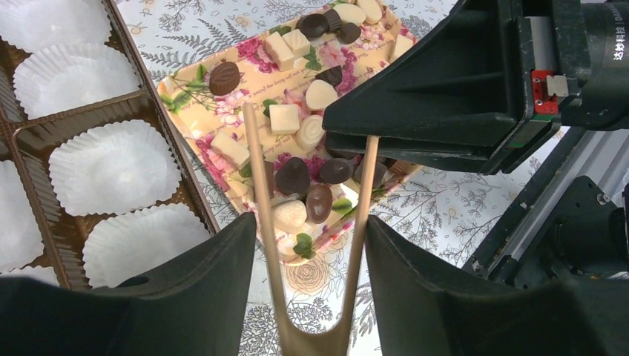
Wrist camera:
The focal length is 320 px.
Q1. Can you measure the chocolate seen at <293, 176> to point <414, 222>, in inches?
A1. Approx. 5.4 inches.

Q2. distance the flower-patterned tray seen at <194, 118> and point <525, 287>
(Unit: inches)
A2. Approx. 15.0 inches.

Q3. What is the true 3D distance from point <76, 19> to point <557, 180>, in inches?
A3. Approx. 22.5 inches.

